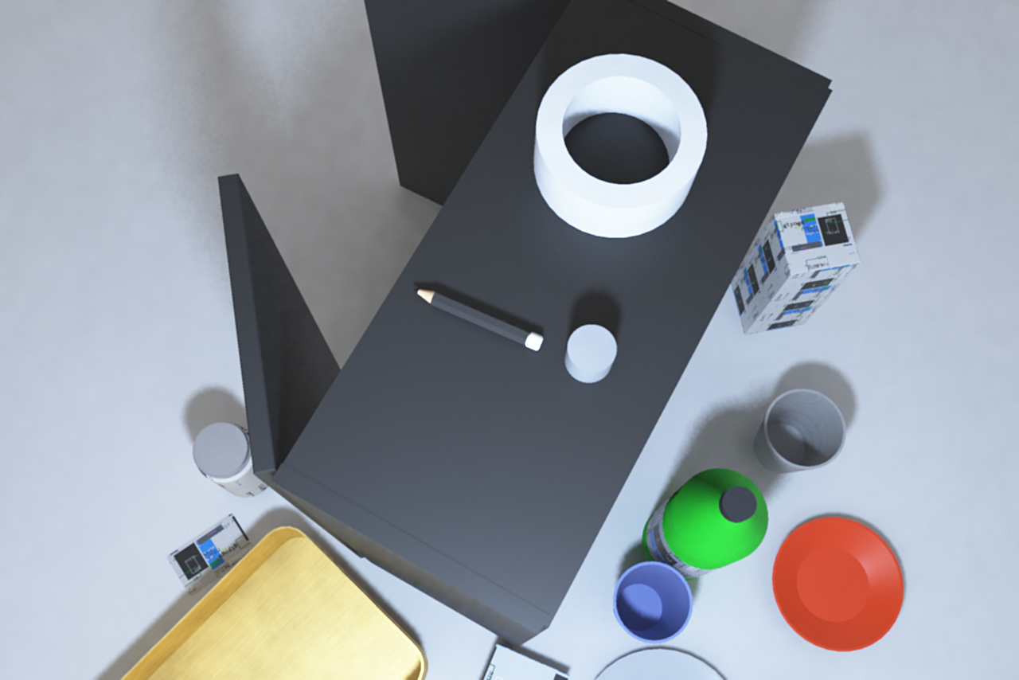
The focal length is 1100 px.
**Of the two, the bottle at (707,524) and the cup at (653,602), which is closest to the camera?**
The bottle

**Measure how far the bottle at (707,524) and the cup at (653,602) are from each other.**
27.1 centimeters

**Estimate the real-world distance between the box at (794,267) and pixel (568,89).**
48.8 centimeters

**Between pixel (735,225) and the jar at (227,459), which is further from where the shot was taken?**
The jar at (227,459)

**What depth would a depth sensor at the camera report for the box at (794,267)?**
111.3 centimeters

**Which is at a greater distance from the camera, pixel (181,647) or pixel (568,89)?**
Pixel (181,647)

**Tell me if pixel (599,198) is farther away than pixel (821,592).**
No

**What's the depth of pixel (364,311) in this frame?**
131.9 centimeters

